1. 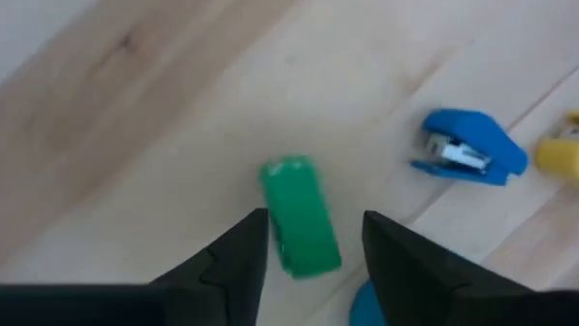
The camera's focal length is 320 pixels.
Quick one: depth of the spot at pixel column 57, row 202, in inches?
The depth of the spot at pixel column 57, row 202 is 4.1 in.
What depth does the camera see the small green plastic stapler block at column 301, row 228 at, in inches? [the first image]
In camera coordinates, the small green plastic stapler block at column 301, row 228 has a depth of 4.0 in.
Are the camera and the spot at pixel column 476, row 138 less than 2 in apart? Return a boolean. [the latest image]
false
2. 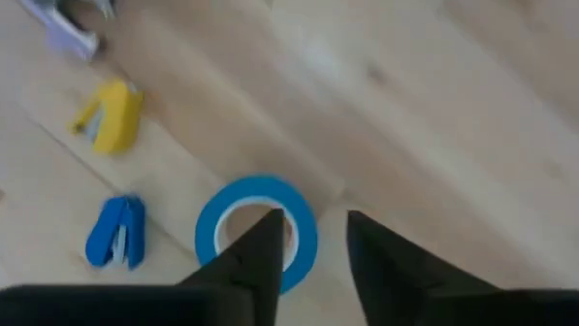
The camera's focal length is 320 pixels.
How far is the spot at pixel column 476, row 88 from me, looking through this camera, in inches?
The camera's distance to the spot at pixel column 476, row 88 comes out to 7.2 in.
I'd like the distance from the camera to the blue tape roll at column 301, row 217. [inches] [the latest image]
Along the camera's viewing axis, the blue tape roll at column 301, row 217 is 6.2 in out.
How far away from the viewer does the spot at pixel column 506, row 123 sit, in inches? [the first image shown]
The spot at pixel column 506, row 123 has a depth from the camera of 5.5 in.
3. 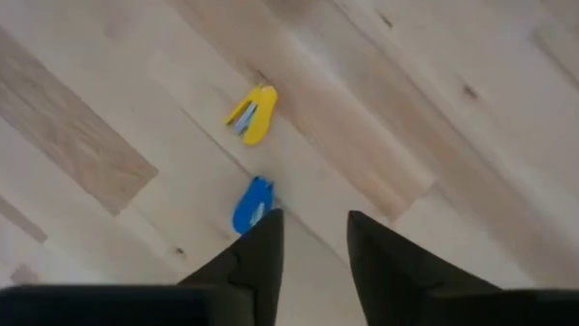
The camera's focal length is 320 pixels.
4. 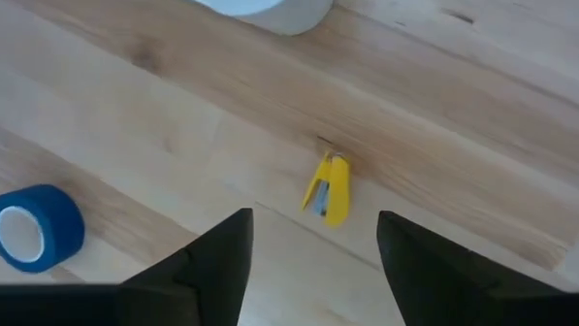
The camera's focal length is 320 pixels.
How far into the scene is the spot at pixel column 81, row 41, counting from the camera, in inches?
Along the camera's viewing axis, the spot at pixel column 81, row 41 is 8.2 in out.
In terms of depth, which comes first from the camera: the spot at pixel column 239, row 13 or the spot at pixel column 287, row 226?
Looking at the spot at pixel column 239, row 13 and the spot at pixel column 287, row 226, the camera sits closer to the spot at pixel column 239, row 13.
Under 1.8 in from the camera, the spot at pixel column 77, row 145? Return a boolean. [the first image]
false
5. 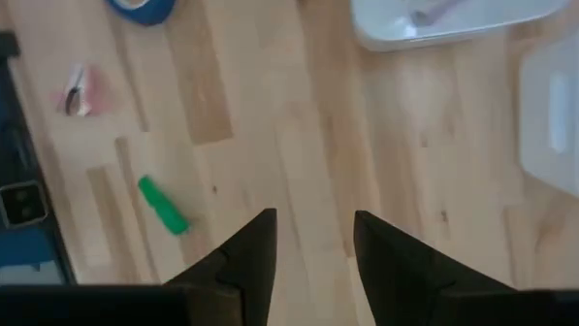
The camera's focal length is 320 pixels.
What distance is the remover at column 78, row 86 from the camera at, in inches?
From the lens, the remover at column 78, row 86 is about 13.1 in away.
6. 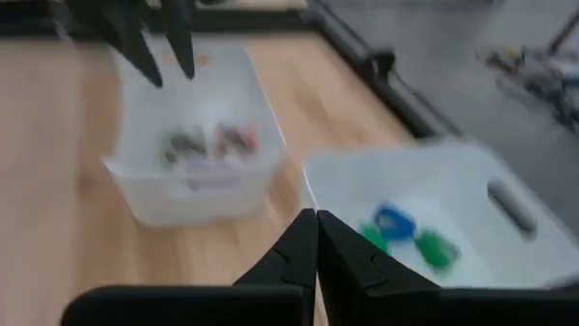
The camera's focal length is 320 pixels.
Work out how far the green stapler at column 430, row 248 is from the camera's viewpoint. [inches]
From the lens, the green stapler at column 430, row 248 is about 11.6 in away.
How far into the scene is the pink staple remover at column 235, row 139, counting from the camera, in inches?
From the lens, the pink staple remover at column 235, row 139 is about 14.4 in away.
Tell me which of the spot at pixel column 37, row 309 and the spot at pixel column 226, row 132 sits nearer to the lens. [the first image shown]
Between the spot at pixel column 37, row 309 and the spot at pixel column 226, row 132, the one more in the foreground is the spot at pixel column 37, row 309.
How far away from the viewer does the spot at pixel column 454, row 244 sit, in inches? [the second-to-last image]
The spot at pixel column 454, row 244 lies at roughly 12.3 in from the camera.
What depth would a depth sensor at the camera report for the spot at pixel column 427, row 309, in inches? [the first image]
The estimated depth of the spot at pixel column 427, row 309 from the camera is 2.6 in.
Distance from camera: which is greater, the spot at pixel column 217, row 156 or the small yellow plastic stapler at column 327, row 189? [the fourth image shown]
Between the spot at pixel column 217, row 156 and the small yellow plastic stapler at column 327, row 189, the object deeper in the scene is the spot at pixel column 217, row 156.
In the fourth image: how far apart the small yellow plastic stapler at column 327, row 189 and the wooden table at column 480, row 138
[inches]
From the small yellow plastic stapler at column 327, row 189 to the wooden table at column 480, row 138 it is 3.3 in.
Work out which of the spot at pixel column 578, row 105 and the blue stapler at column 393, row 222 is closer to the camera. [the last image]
Looking at the spot at pixel column 578, row 105 and the blue stapler at column 393, row 222, the camera sits closer to the blue stapler at column 393, row 222.
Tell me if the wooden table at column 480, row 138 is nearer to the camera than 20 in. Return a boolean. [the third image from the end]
true
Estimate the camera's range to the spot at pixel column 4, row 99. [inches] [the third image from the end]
Along the camera's viewing axis, the spot at pixel column 4, row 99 is 9.2 in out.
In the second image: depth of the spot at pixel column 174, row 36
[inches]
The z-distance from the camera to the spot at pixel column 174, row 36 is 7.0 in.
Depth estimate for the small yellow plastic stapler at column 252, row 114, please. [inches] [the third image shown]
From the lens, the small yellow plastic stapler at column 252, row 114 is about 8.0 in away.
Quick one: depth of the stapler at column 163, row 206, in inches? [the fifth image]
The image puts the stapler at column 163, row 206 at a depth of 13.2 in.
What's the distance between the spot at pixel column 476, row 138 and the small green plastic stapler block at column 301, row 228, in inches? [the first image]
The segment joining the spot at pixel column 476, row 138 and the small green plastic stapler block at column 301, row 228 has a length of 2.9 in.
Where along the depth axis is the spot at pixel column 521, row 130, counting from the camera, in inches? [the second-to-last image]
The spot at pixel column 521, row 130 has a depth from the camera of 11.2 in.
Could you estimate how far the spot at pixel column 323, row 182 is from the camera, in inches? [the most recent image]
The z-distance from the camera to the spot at pixel column 323, row 182 is 11.5 in.
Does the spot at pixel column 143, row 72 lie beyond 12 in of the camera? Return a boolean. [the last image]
false
